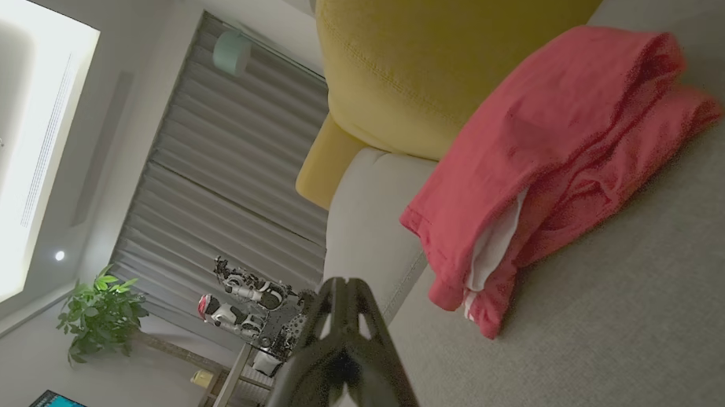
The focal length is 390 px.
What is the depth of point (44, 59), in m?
2.35
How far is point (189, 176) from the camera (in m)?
3.77
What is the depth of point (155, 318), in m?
4.08
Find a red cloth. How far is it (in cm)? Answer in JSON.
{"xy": [587, 117], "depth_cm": 22.3}
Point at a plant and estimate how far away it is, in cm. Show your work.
Location: (101, 313)
Edge pixels: (59, 320), (142, 306)
Size in the image = √((142 − 59)² + (320 − 306)²) = 84 px
Physical size ≈ 67.7 cm
Depth = focal length × physical size ÷ size in the image = 390 × 67.7 ÷ 84 = 314.3 cm
